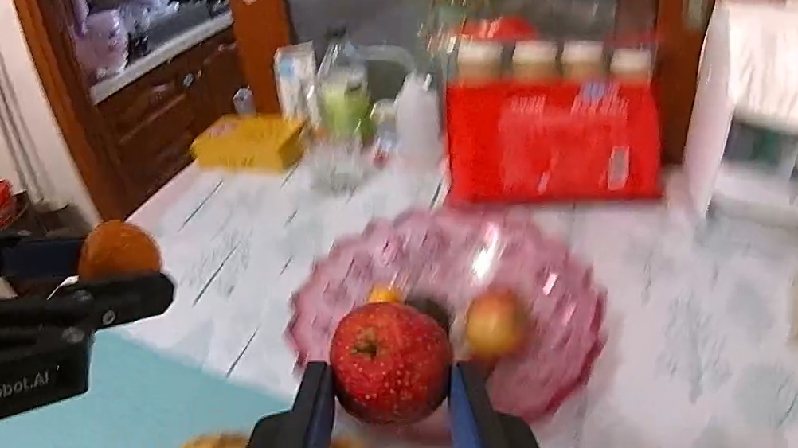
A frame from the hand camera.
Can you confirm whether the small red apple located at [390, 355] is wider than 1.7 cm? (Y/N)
Y.
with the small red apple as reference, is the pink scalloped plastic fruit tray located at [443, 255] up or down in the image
Up.
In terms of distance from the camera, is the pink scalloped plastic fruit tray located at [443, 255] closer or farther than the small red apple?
Farther.
